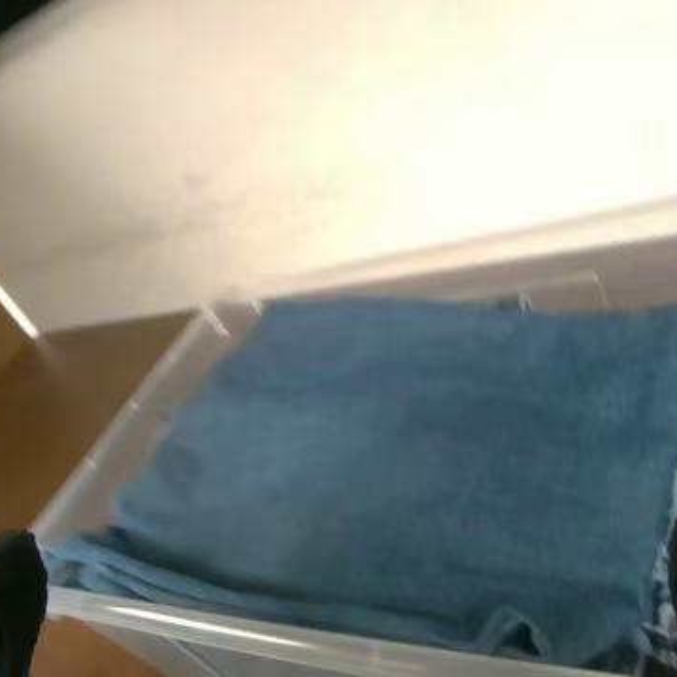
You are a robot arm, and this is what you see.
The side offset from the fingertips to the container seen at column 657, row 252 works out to 18.0 cm to the right.
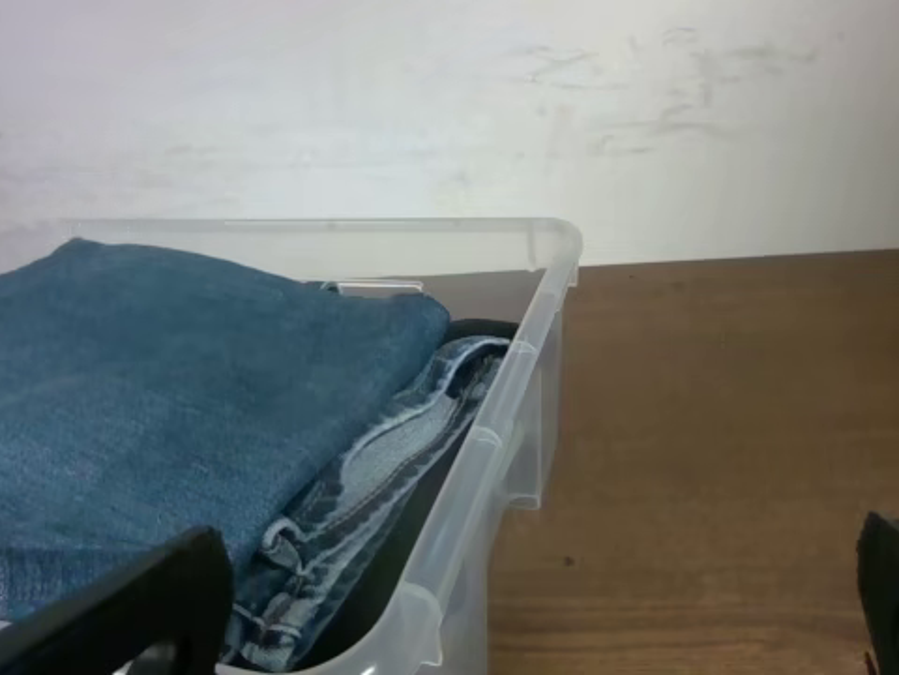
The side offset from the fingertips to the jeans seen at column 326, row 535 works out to 6.5 cm to the left.
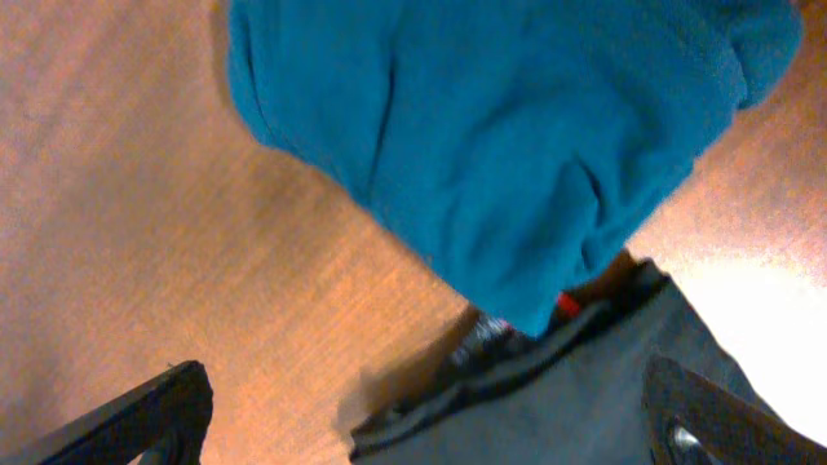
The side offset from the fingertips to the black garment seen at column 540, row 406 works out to 7.0 cm to the right.
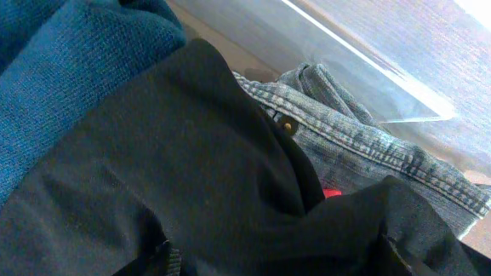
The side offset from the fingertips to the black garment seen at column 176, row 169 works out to 2.8 cm to the left.
